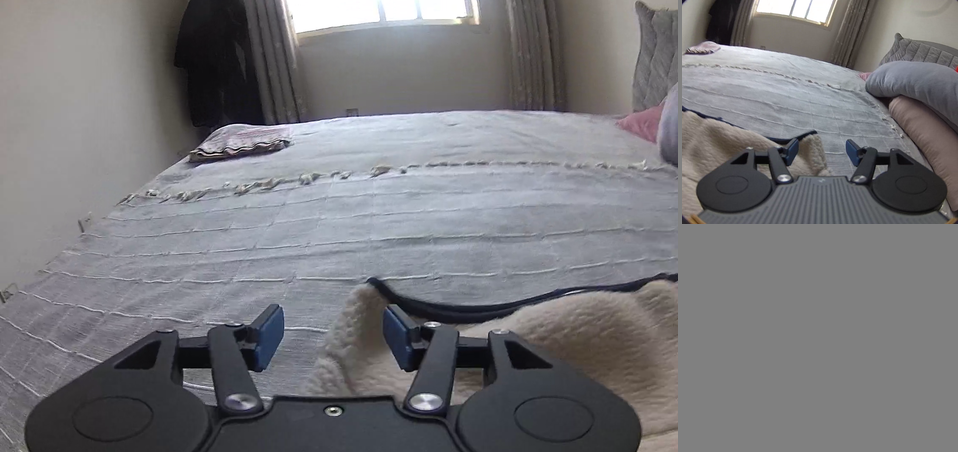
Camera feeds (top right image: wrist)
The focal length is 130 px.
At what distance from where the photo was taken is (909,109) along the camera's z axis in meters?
0.43

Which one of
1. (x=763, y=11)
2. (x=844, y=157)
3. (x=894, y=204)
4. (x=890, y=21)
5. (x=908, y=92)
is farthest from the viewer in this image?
(x=763, y=11)

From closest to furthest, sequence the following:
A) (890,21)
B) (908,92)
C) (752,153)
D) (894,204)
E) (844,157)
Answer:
(894,204)
(752,153)
(844,157)
(908,92)
(890,21)

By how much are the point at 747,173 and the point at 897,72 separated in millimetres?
639

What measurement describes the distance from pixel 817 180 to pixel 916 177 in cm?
5.4

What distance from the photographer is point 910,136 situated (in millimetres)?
398

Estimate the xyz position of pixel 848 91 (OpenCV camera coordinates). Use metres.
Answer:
(0.130, -0.100, 0.616)

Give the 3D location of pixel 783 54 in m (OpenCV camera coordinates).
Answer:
(-0.332, -0.504, 1.021)

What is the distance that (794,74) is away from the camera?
61.0cm

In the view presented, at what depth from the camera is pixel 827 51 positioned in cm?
205.3

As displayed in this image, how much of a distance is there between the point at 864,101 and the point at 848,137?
310mm

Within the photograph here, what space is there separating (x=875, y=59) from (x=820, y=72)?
1.27 meters

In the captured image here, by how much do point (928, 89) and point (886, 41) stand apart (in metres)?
1.51

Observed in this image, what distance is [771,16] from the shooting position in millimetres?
1569

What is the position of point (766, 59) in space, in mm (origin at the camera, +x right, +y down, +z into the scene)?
(-362, -345, 740)

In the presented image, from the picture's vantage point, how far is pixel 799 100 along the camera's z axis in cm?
40.6

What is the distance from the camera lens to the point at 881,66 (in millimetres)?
719

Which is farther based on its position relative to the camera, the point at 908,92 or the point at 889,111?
the point at 889,111

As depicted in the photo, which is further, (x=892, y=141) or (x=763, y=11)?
(x=763, y=11)

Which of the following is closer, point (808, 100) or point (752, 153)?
point (752, 153)

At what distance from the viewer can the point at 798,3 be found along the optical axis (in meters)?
1.61

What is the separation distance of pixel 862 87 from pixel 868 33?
1.65 meters

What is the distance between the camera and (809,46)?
6.506 ft
